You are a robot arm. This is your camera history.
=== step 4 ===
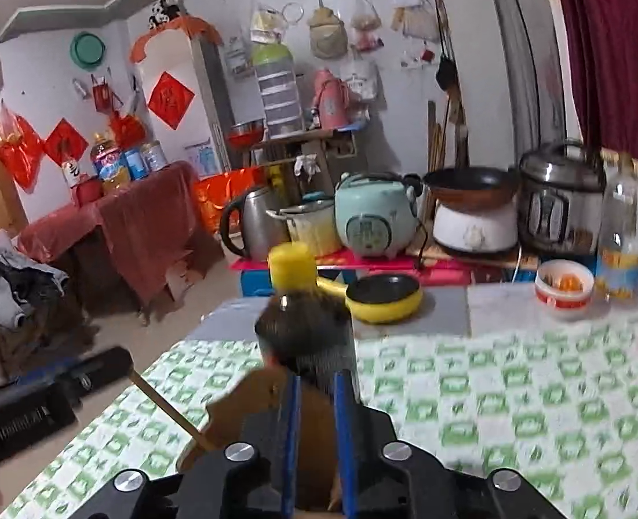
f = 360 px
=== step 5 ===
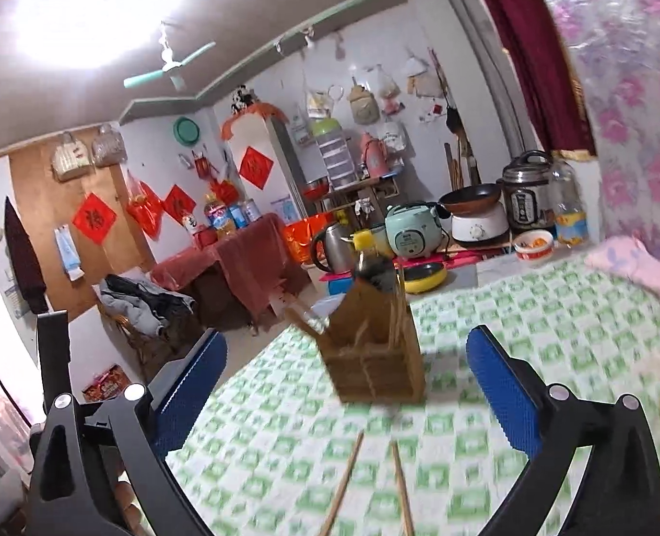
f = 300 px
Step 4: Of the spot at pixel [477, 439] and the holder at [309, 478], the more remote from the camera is the spot at pixel [477, 439].
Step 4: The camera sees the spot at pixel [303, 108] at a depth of 2.1 metres.
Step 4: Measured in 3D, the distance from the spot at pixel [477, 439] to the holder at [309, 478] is 0.2 metres.
